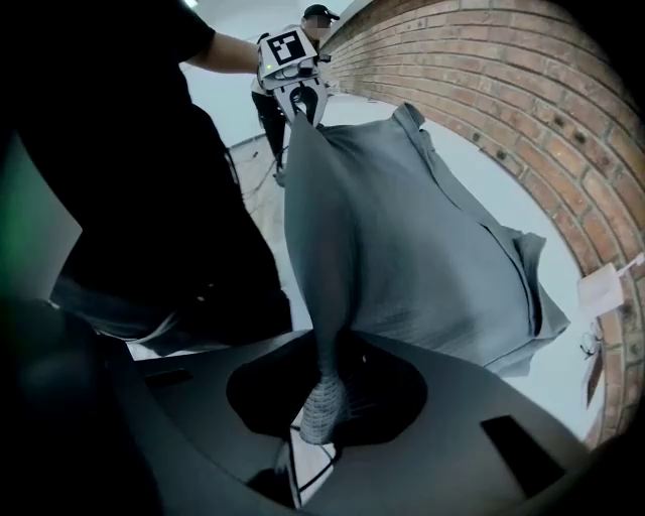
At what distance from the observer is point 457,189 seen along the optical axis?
0.18 m

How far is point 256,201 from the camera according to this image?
160.9 cm

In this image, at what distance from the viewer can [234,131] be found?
2162mm
